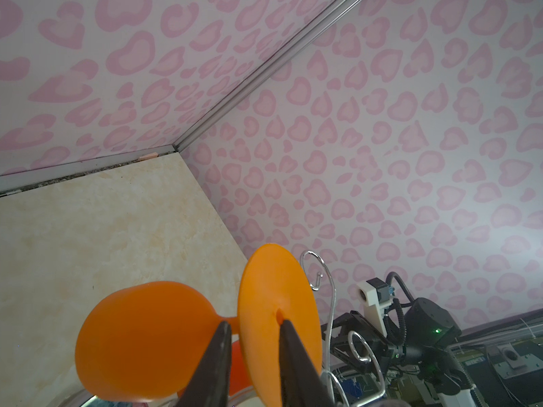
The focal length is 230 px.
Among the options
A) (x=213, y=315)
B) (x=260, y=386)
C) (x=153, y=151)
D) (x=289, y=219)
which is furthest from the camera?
(x=289, y=219)

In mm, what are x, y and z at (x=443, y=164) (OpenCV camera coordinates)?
(481, -104, 686)

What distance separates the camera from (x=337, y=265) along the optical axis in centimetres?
82.8

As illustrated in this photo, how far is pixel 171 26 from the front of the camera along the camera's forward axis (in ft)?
0.978

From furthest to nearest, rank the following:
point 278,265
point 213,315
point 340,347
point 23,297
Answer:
point 340,347
point 23,297
point 213,315
point 278,265

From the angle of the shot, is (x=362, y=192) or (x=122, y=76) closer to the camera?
(x=122, y=76)

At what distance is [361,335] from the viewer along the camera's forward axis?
0.414m

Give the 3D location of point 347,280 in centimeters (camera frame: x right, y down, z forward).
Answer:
(26.4, 25.9, 83.9)

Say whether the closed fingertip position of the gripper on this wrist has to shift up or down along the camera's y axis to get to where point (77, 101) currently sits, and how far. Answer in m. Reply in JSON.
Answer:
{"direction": "up", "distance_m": 0.182}

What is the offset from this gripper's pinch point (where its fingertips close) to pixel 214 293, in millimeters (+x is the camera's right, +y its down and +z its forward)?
(-140, 165, 479)

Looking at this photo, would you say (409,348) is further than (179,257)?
No

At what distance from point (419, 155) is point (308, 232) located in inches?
15.20

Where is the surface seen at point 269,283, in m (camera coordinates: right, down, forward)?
(-0.002, 0.039, 0.120)

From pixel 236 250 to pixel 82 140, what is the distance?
0.503 meters

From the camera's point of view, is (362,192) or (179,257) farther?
(362,192)

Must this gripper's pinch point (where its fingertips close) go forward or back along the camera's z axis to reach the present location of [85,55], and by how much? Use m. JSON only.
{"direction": "forward", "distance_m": 0.151}

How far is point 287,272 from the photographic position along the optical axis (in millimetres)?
138

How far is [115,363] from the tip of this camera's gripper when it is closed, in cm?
13.4

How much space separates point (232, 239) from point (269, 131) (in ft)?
1.157

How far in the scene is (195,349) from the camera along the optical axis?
0.155 metres

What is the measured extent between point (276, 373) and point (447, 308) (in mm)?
950

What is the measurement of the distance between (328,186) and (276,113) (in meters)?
0.268

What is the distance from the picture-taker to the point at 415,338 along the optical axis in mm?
438

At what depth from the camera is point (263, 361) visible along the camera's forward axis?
0.315 ft

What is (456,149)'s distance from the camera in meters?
0.670

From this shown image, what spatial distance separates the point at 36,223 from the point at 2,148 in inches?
4.06

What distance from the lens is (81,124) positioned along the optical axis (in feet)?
1.112
